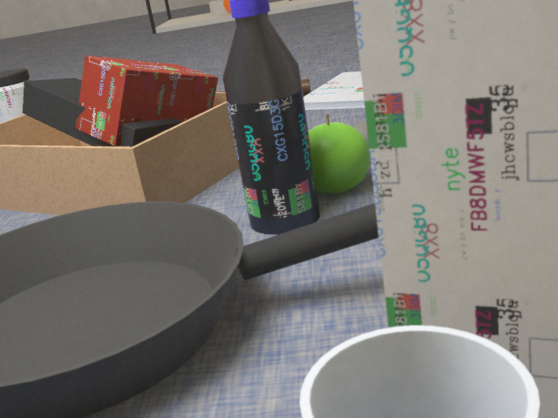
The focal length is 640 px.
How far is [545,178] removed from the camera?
24.2 cm

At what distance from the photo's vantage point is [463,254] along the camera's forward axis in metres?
0.27

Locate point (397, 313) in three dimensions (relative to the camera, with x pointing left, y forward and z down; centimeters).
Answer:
(-5.3, 28.9, 4.7)

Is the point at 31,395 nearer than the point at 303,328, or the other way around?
the point at 31,395

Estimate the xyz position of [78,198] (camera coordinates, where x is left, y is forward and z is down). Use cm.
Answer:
(20.0, 63.4, -1.1)

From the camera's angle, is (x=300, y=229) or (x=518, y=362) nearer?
(x=518, y=362)

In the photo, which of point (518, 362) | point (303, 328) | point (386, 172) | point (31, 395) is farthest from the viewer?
point (303, 328)

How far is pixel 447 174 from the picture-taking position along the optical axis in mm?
255

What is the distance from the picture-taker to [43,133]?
83.9 cm

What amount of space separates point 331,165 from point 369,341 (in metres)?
0.34

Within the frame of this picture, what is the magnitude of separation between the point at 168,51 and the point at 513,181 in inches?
65.83

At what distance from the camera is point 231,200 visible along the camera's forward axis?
0.62 meters

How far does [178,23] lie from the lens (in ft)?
7.93

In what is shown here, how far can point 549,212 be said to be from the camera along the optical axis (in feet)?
0.81

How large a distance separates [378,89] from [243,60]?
9.96 inches

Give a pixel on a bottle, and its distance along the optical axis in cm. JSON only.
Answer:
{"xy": [268, 124], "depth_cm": 49.6}

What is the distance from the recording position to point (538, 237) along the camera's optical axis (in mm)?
252

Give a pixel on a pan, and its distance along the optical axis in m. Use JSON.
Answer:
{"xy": [84, 306], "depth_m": 0.459}

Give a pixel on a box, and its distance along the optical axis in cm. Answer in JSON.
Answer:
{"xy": [139, 95], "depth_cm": 62.4}

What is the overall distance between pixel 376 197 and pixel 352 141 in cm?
30.3
